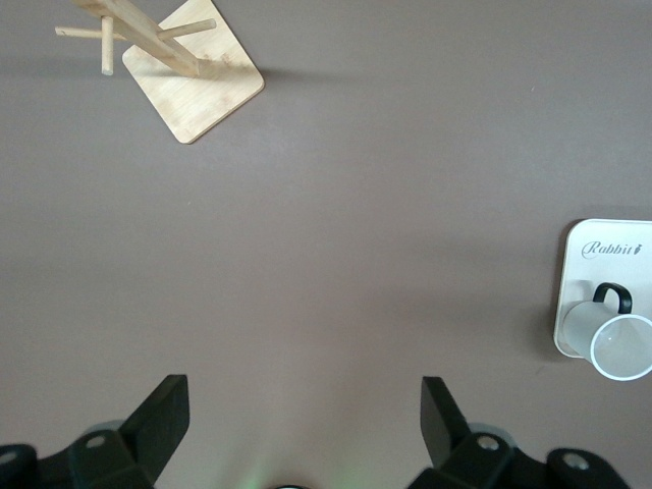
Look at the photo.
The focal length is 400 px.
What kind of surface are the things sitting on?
A plain grey surface
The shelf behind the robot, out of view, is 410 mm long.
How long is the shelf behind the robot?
410 mm
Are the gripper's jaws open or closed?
Open
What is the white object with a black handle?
Mug
In this picture, how far from the camera is point (350, 368) in cm?
65.6
